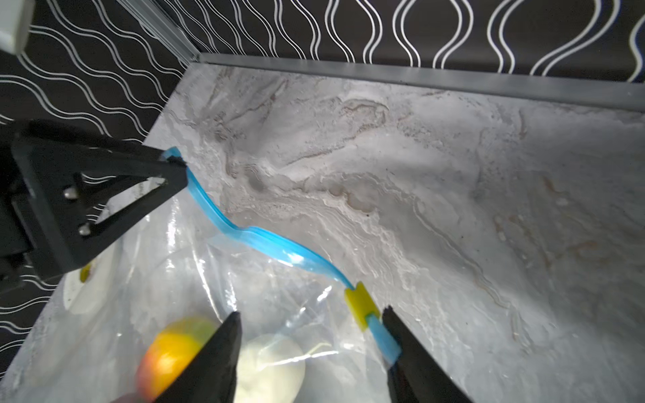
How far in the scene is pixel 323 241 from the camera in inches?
8.33

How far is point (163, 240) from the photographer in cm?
30.9

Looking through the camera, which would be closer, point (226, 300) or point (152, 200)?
point (152, 200)

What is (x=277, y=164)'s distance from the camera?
26.5cm

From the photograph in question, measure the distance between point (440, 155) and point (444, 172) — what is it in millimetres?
15

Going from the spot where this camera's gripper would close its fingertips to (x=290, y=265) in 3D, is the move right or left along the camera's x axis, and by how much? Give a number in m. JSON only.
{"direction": "left", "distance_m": 0.019}

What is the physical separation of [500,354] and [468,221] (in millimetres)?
80

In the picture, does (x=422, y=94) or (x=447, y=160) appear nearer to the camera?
(x=447, y=160)

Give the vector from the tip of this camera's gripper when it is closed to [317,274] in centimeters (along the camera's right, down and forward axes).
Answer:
(0.7, 1.6, 10.7)

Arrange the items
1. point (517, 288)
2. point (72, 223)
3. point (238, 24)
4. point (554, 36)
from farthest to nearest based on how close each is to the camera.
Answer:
1. point (238, 24)
2. point (554, 36)
3. point (517, 288)
4. point (72, 223)

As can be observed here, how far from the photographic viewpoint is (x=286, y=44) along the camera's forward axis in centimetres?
33.3

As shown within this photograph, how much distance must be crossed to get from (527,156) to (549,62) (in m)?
0.09

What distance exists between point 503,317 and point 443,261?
43 mm

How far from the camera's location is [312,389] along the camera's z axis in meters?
0.18

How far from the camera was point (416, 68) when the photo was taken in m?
0.25

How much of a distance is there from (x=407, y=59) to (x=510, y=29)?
3.54 inches

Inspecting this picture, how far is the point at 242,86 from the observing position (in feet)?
1.13

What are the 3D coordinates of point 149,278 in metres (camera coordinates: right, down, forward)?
(-0.212, 0.103, 0.296)

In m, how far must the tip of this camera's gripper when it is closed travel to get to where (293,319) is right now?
0.12

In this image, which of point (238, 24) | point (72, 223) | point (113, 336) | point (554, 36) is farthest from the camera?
point (238, 24)

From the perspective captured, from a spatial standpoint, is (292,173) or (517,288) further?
(292,173)

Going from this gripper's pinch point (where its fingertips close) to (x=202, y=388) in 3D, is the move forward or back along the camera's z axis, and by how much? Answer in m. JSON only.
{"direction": "back", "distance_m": 0.034}

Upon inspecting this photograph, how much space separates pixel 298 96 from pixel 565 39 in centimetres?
24.1

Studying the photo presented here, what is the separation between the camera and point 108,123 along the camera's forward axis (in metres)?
0.43

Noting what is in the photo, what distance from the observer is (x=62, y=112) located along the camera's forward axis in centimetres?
37.4

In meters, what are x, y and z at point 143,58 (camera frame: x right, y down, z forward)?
(-0.327, -0.250, 0.438)

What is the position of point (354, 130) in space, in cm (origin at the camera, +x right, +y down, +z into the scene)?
(4.6, -6.4, 23.6)
